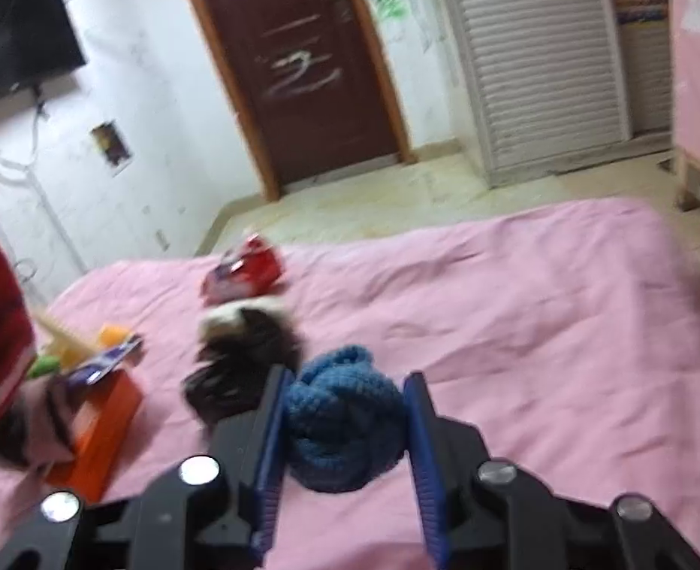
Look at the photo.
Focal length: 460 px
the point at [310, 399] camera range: 0.10 m.
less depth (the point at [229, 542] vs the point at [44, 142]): The point at [229, 542].
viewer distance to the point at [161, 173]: 2.08 m.
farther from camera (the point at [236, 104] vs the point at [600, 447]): The point at [236, 104].
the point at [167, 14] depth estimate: 2.09 m.
